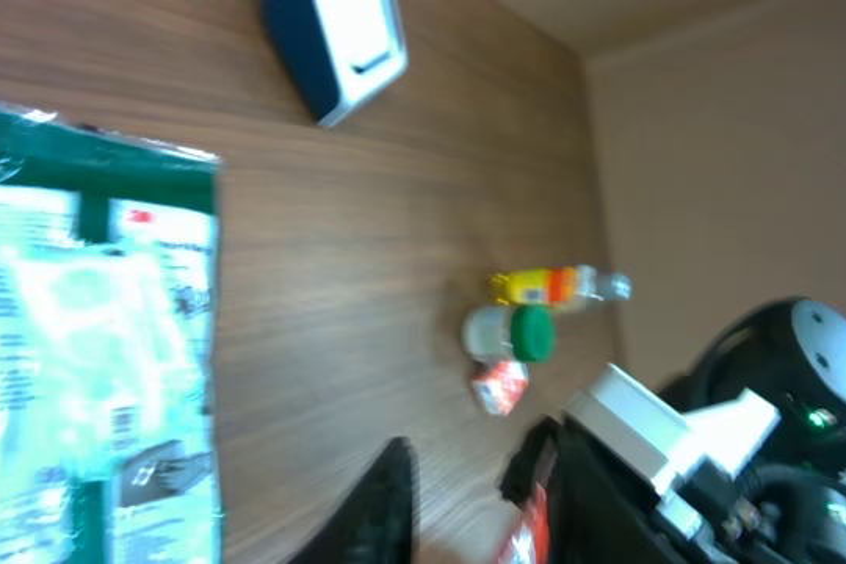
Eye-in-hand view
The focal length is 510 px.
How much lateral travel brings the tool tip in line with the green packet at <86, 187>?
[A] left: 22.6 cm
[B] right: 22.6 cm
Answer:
A
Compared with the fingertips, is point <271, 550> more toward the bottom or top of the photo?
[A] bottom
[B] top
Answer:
A
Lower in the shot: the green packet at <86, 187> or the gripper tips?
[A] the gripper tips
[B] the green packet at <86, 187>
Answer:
A
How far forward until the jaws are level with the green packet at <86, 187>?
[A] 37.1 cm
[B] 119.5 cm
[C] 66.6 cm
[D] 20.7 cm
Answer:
D
